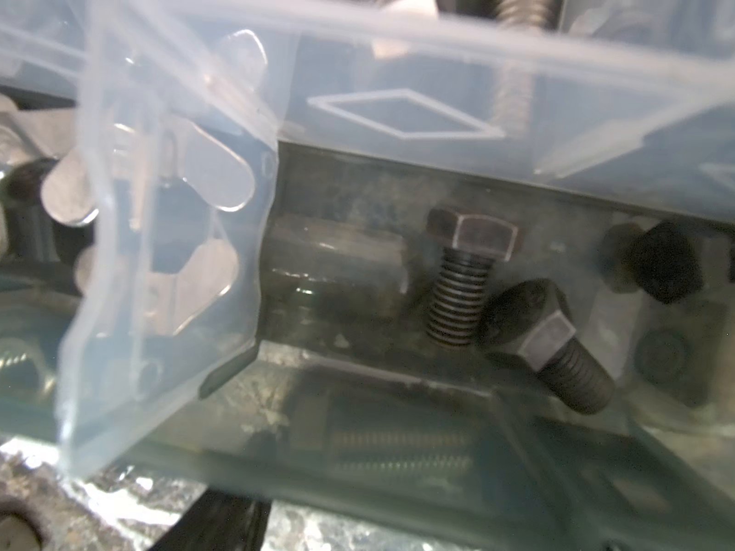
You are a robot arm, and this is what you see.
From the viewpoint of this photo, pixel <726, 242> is 6.9 cm away.
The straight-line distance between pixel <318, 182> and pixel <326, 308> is 3.6 cm.
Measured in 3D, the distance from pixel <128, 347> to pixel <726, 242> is 12.4 cm.
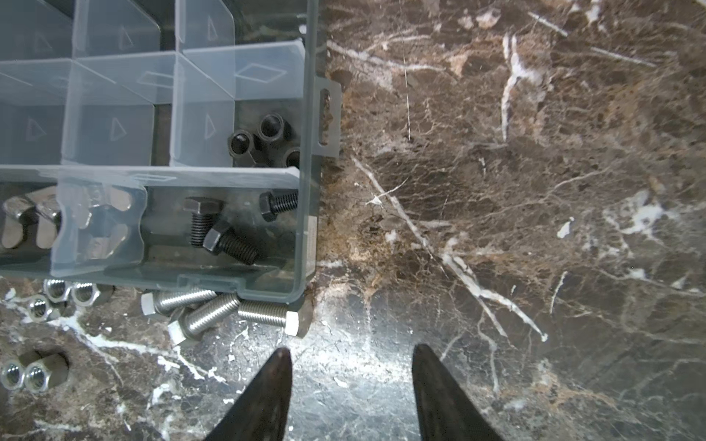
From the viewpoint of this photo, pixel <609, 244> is 16.0 cm away.
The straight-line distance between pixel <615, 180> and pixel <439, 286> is 13.0 cm.
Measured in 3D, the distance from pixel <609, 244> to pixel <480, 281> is 8.3 cm.
